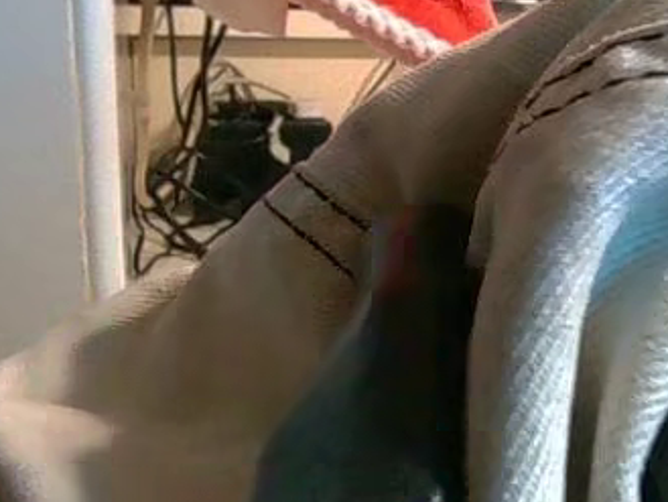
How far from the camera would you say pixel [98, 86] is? 0.263 m
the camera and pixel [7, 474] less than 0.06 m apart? Nope
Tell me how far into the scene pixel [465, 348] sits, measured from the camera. 0.063 m
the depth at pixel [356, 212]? 0.107 m
